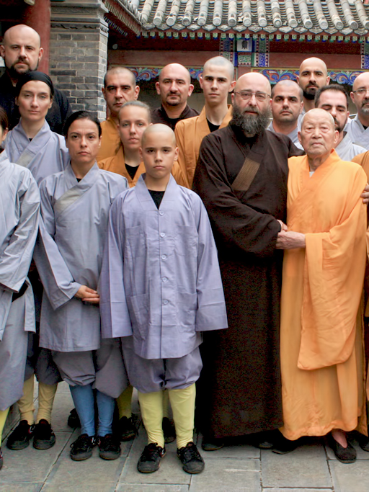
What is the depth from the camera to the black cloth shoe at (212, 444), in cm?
370.3
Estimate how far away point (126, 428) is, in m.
3.80
